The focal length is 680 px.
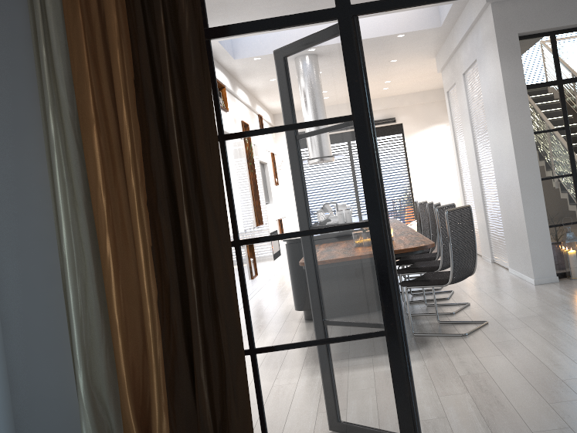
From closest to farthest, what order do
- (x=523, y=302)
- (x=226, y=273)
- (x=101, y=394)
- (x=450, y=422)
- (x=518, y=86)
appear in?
(x=226, y=273), (x=101, y=394), (x=450, y=422), (x=523, y=302), (x=518, y=86)

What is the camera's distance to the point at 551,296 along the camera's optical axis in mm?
6482

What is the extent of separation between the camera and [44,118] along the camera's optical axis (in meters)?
3.12

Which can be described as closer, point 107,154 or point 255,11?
point 107,154

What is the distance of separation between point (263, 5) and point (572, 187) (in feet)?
17.3

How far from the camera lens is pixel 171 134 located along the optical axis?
295 cm

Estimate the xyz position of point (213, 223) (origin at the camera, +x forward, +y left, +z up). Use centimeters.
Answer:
(293, 32, -3)

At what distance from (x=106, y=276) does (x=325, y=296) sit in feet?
3.30

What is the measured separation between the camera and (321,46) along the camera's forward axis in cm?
325

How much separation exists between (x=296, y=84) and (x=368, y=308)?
1.13 metres

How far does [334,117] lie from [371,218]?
1.68ft

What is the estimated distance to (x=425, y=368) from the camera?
4.70 meters

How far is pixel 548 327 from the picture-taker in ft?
17.3

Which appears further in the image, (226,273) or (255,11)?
(255,11)

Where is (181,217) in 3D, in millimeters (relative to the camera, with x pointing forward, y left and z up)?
(2957, 458, -2)

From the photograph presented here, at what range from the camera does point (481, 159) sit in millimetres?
9268

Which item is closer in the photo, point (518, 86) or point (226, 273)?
point (226, 273)

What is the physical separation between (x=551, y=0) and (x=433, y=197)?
865 centimetres

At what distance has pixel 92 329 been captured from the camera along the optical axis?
3096 millimetres

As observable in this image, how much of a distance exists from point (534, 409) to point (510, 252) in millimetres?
4873

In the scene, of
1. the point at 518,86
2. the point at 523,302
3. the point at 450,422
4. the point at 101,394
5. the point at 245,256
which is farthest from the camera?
the point at 518,86

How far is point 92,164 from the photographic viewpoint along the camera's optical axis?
3033mm

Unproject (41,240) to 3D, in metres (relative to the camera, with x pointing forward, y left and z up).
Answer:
(3.19, 1.12, -0.11)
